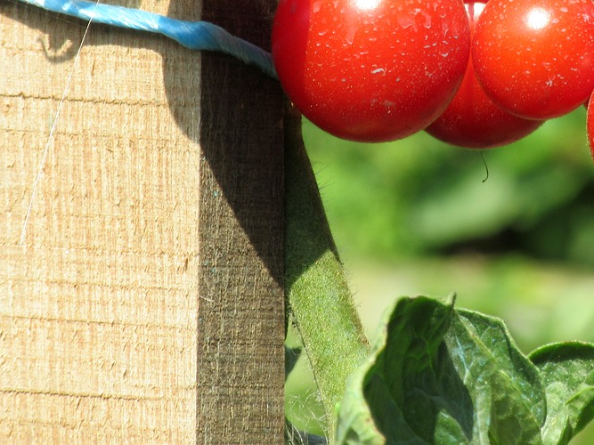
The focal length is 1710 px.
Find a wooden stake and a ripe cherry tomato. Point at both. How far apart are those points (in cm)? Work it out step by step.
Wooden stake: pixel (125, 185), depth: about 26.5 cm
Ripe cherry tomato: pixel (370, 43), depth: about 25.5 cm
Offset across the image: about 4.4 cm
Depth offset = 26.5 - 25.5 = 1.0 cm
Total distance = sqrt(offset across the image^2 + depth offset^2) = sqrt(4.4^2 + 1.0^2) = 4.5 cm
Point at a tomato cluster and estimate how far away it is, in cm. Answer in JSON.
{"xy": [492, 50], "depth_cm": 26.8}
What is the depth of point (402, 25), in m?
0.255
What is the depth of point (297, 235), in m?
0.277
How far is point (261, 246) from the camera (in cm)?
27.3
